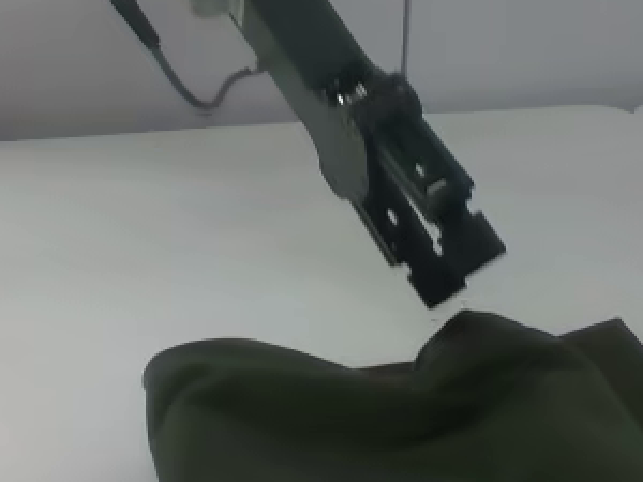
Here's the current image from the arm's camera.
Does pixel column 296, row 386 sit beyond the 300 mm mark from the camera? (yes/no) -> Yes
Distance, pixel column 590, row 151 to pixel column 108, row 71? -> Best guess: 328 mm.
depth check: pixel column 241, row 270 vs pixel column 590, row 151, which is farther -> Pixel column 590, row 151 is the farther one.
